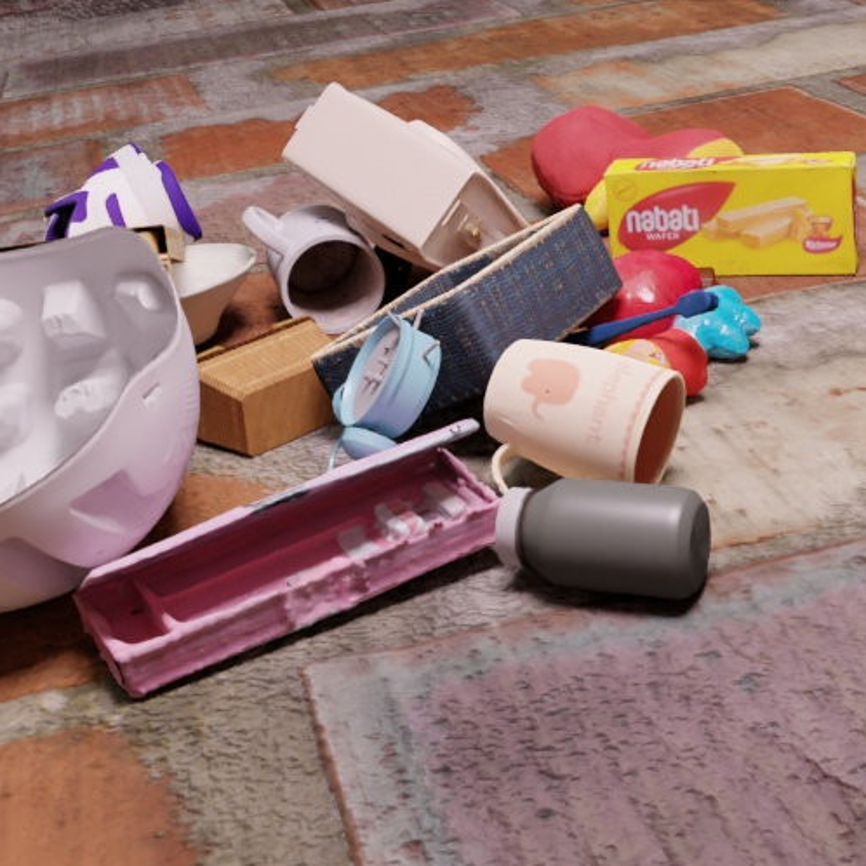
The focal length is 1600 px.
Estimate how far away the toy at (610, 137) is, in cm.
146.3
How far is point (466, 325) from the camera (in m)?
1.063
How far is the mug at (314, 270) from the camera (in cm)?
130.0
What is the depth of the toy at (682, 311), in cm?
116.6
